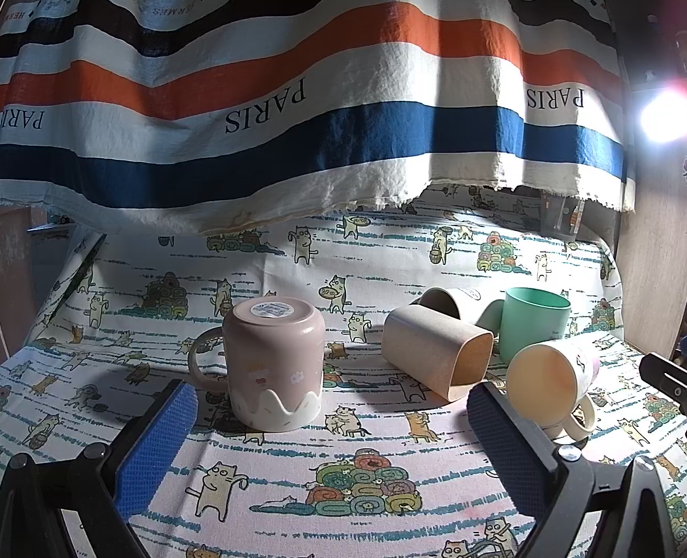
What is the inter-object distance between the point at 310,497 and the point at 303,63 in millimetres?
433

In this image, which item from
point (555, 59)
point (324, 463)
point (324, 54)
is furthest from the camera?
point (555, 59)

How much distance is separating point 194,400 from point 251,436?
0.145 metres

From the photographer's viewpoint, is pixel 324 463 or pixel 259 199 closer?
pixel 324 463

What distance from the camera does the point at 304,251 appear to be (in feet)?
1.427

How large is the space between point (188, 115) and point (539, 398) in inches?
20.61

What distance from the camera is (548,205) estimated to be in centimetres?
47.1

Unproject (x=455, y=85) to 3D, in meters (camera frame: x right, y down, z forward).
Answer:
(0.155, -0.263, 0.361)

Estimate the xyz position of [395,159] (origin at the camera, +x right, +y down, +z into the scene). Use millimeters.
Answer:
(56, -127, 322)

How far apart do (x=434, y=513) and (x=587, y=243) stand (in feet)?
1.841

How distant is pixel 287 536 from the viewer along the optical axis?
0.141 meters

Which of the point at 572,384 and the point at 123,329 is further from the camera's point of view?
the point at 123,329

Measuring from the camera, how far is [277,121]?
0.342 m

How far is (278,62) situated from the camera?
35.1 cm

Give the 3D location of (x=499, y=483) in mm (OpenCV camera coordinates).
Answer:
(116, 148, 180)

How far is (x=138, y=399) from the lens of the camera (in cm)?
24.4

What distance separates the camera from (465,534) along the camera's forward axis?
0.141m

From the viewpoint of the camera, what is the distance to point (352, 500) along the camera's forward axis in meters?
0.172

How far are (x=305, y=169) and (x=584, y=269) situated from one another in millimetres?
525

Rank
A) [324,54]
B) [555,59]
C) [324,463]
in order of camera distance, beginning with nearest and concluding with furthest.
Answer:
1. [324,463]
2. [324,54]
3. [555,59]

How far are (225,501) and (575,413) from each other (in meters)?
0.330

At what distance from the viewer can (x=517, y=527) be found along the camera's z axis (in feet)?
0.454

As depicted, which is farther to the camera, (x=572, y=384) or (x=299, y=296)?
(x=299, y=296)
